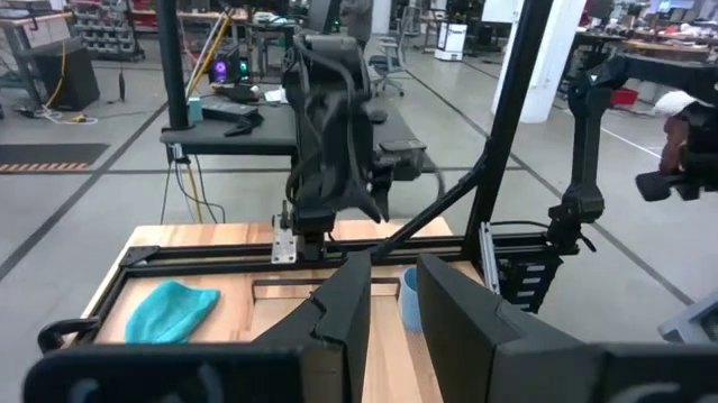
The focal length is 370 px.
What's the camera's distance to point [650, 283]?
The camera is 199.7 cm from point [650, 283].
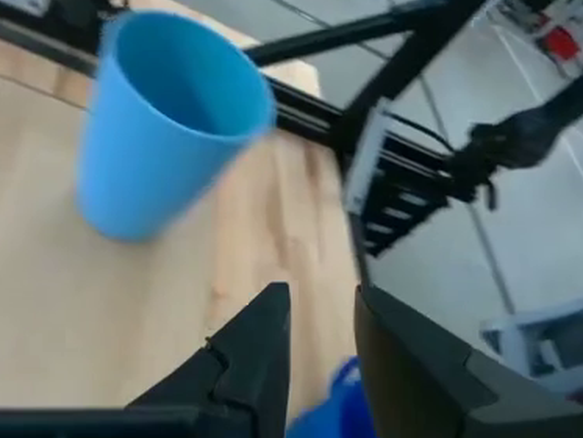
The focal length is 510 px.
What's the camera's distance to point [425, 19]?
The camera is 56.9 cm from point [425, 19].
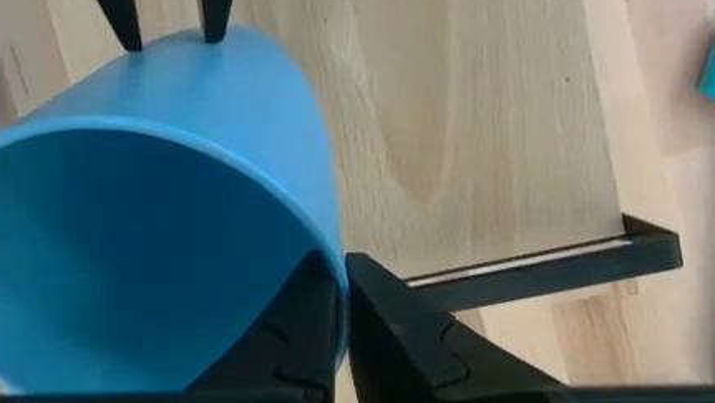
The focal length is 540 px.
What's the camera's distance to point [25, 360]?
The camera is 10.3 cm from point [25, 360].
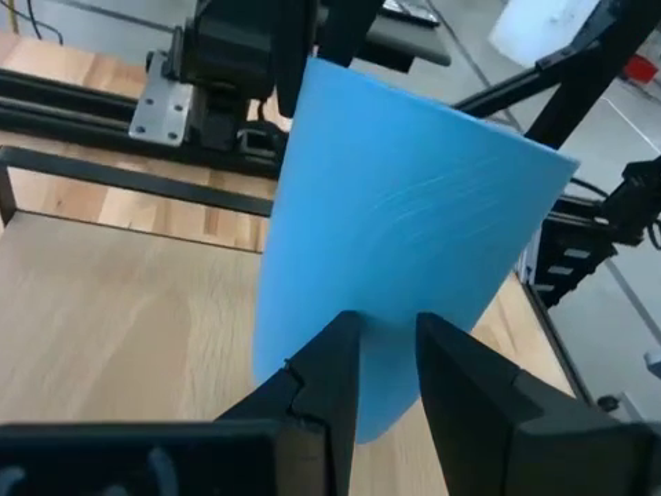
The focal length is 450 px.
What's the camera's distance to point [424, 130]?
The camera is 9.4 cm from point [424, 130].
